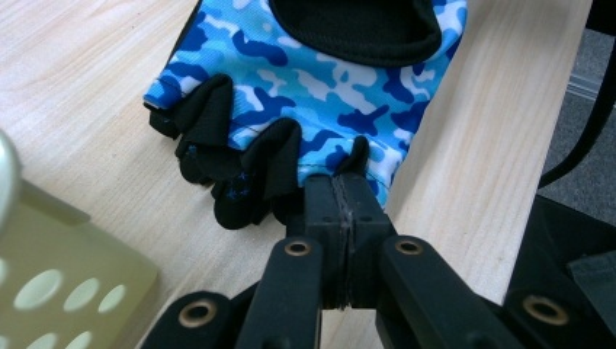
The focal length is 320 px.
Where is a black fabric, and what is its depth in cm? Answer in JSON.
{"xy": [377, 32], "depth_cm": 11.6}
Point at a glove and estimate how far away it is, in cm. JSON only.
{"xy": [291, 90], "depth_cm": 11.6}
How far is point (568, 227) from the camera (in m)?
0.206
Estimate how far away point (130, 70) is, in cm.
16.8
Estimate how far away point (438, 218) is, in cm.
13.1
